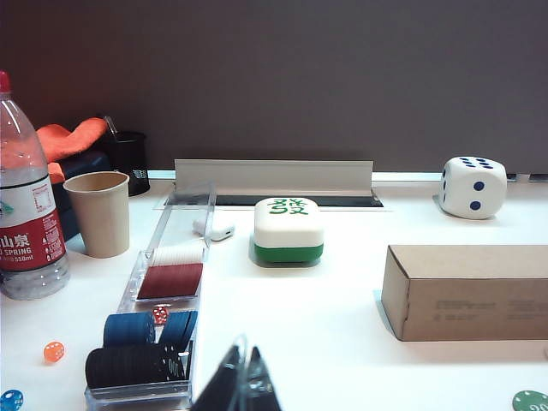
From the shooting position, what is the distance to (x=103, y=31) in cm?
65.4

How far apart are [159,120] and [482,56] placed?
584 millimetres

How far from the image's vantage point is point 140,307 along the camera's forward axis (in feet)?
1.26

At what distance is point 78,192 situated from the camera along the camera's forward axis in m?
0.45

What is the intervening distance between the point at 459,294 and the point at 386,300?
0.07 m

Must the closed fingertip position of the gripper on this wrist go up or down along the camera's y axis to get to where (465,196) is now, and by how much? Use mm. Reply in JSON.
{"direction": "up", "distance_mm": 53}

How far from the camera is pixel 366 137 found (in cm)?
73.8

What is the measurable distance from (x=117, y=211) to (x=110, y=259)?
6.3 centimetres

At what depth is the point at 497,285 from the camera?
0.34 m

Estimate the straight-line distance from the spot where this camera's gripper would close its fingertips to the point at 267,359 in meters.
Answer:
0.26

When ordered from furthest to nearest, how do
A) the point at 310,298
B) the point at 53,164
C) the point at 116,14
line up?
1. the point at 116,14
2. the point at 53,164
3. the point at 310,298

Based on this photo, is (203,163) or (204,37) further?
(203,163)

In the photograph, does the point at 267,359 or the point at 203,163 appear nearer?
the point at 267,359

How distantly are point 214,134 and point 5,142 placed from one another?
1.328ft

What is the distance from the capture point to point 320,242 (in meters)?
0.47

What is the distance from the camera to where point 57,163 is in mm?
503

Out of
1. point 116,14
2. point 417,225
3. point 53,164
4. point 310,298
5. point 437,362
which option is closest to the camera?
point 437,362

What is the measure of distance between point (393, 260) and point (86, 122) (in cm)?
54.4

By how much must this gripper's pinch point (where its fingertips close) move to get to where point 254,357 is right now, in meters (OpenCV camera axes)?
(-0.014, 0.095, 0.247)

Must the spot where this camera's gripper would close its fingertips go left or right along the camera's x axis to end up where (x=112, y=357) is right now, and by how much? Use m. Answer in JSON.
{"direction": "left", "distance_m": 0.114}

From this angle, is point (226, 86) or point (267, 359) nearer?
point (267, 359)

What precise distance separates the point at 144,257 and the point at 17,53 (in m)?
0.48

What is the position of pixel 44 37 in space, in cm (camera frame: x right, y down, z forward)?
(-39.8, -28.5, 65.6)

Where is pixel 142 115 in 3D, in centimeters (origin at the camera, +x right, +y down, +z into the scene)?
(-25.4, -16.7, 71.4)

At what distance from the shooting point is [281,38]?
66.2 centimetres

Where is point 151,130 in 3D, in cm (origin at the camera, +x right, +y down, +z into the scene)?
(-24.3, -14.2, 72.7)

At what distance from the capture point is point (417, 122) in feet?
2.39
